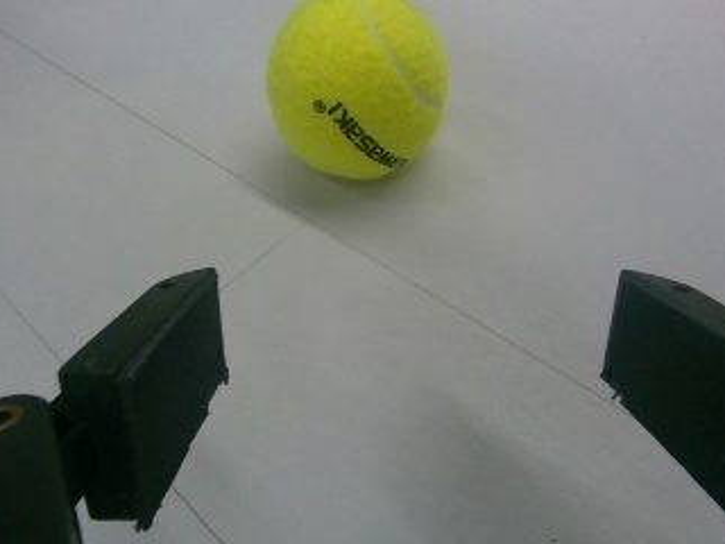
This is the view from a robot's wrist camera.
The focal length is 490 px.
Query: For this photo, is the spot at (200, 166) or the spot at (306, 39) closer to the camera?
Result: The spot at (306, 39)
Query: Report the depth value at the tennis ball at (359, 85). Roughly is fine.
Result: Approx. 15 cm
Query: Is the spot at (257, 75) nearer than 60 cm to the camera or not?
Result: Yes
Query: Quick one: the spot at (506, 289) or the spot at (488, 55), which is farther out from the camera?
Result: The spot at (488, 55)
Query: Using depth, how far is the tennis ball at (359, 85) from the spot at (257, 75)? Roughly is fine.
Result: Approx. 12 cm
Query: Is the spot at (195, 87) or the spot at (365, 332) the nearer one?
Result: The spot at (365, 332)
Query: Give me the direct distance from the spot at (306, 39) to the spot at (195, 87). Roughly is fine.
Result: Approx. 12 cm
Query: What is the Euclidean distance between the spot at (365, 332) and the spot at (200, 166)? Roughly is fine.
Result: Approx. 11 cm
